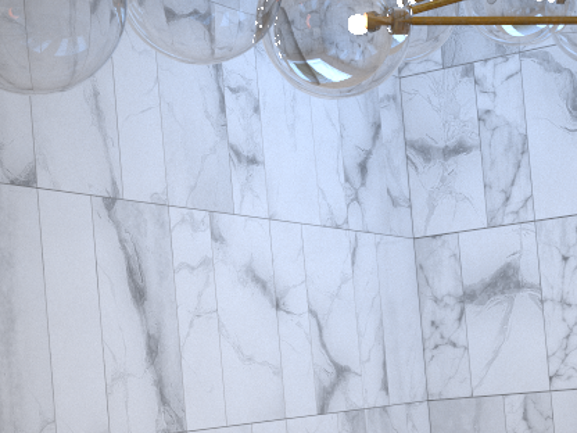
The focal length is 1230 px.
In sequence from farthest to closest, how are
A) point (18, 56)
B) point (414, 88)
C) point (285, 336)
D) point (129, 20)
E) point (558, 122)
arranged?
1. point (414, 88)
2. point (558, 122)
3. point (285, 336)
4. point (129, 20)
5. point (18, 56)

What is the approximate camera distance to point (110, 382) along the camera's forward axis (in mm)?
6302

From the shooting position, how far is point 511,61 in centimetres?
912

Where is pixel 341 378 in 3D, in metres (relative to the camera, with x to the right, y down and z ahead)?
(0.36, 1.09, 8.23)

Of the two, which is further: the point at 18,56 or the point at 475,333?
the point at 475,333

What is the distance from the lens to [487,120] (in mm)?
9189

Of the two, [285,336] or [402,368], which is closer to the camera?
[285,336]

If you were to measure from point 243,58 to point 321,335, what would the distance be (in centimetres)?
183

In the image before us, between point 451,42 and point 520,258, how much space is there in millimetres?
1743

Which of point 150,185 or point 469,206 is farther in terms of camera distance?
point 469,206

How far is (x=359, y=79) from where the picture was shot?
2.27 meters

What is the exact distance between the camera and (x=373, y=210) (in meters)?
8.96

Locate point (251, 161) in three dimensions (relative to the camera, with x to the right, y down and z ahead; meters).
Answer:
(-0.22, -0.33, 7.70)

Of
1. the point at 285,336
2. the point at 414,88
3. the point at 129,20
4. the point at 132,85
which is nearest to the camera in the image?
the point at 129,20

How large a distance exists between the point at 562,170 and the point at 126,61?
11.5 feet

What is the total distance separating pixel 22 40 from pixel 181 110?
5.34m

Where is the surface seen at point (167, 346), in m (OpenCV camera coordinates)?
(-0.66, 0.71, 6.73)

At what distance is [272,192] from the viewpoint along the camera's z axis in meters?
7.85

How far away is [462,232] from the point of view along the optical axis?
923 cm

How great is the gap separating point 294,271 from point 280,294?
0.24 meters

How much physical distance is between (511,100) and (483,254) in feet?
3.78

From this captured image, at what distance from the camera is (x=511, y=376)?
8923 millimetres

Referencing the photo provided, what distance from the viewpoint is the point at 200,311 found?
7.02m
